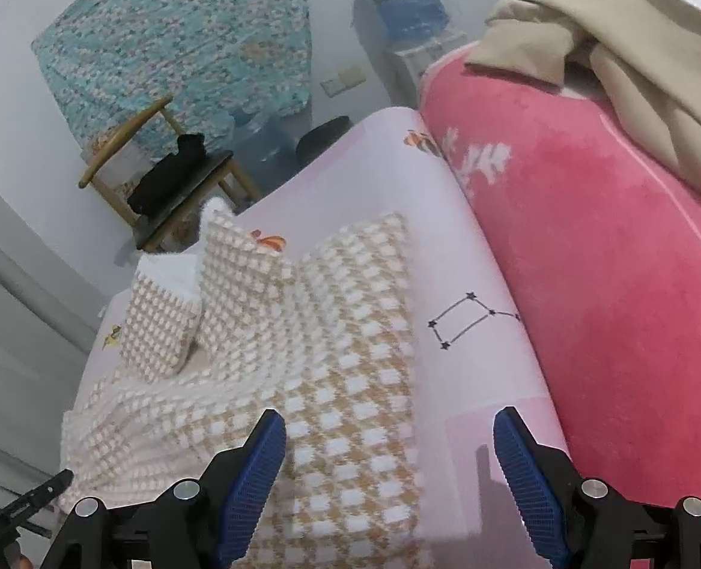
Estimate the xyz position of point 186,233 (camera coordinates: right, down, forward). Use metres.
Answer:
(-0.748, -0.243, 1.564)

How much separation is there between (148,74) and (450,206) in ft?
5.575

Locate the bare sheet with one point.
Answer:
[477,385]

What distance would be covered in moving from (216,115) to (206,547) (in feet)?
5.705

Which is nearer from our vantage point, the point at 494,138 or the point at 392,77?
the point at 494,138

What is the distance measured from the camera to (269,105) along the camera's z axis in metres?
1.434

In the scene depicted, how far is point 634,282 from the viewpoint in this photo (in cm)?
13.5

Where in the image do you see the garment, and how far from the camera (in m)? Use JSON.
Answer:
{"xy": [218, 253], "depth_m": 0.301}

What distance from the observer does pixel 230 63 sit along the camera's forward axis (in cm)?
132.4

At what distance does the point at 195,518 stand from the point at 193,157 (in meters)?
1.287

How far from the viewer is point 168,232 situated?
1037mm

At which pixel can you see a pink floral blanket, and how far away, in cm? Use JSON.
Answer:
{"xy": [651, 320], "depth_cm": 12.2}

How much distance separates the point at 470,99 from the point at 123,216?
1.347m

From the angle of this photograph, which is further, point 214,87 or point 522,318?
point 214,87

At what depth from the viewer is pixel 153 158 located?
1.543 meters

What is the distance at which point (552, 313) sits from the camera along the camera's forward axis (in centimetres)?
16.9

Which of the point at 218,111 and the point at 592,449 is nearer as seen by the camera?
the point at 592,449

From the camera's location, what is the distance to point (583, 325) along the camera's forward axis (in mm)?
151

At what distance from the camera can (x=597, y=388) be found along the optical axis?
13.4cm

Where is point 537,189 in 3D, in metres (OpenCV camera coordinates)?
(0.111, -0.060, 0.200)
